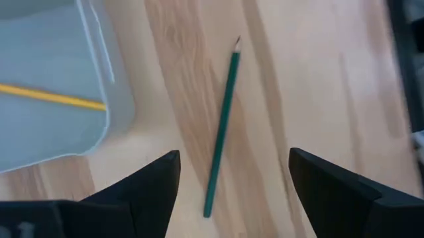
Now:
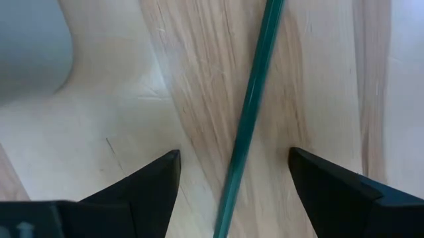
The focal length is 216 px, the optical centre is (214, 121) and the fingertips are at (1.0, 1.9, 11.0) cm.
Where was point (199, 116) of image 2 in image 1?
[194, 141]
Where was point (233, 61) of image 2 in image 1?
[211, 115]
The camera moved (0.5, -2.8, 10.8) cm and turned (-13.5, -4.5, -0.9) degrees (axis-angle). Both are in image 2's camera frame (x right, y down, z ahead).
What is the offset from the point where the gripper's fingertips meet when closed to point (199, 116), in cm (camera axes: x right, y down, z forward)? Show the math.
Match in image 1: (194, 141)
Lens distortion: small
Without the rotation = (194, 141) rotated by (13.5, 4.5, 0.9) degrees = (211, 90)
Disparity in y = 90 - 116 = -26 px
Pixels from centre = 90 - 121 = -31 px
Depth = (focal length · move down - pixels from centre · move ahead) / disparity = (216 · (-2.8) - (-31) · 10.8) / (-26) = (-604.8 - (-334.8)) / (-26) = -270 / (-26) = 10.4 cm
Right of the camera = (x - centre x) · depth / focal length = (199 - 214) · 10.4 / 216 = -0.7 cm
Down from the camera = (y - centre y) · depth / focal length = (116 - 121) · 10.4 / 216 = -0.2 cm
From the fingertips = (right, down, depth) - fingertips = (-0.7, -0.2, 10.4) - (1.0, 1.9, 11.0) = (-1.7, -2.1, -0.6) cm
Between the fingers? no
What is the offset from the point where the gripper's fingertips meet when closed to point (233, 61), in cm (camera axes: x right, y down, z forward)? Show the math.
Match in image 1: (211, 115)
Lens distortion: small
Without the rotation = (211, 115) rotated by (13.5, 4.5, 0.9) degrees = (229, 63)
Disparity in x = 229 - 233 = -4 px, too small to triangulate
Estimated depth ≈ 9.5 cm
Right of the camera = (x - centre x) · depth / focal length = (233 - 214) · 9.5 / 216 = 0.8 cm
Down from the camera = (y - centre y) · depth / focal length = (61 - 121) · 9.5 / 216 = -2.6 cm
From the fingertips = (right, down, depth) - fingertips = (0.8, -2.6, 9.5) - (1.0, 1.9, 11.0) = (-0.2, -4.5, -1.5) cm
Between the fingers? no
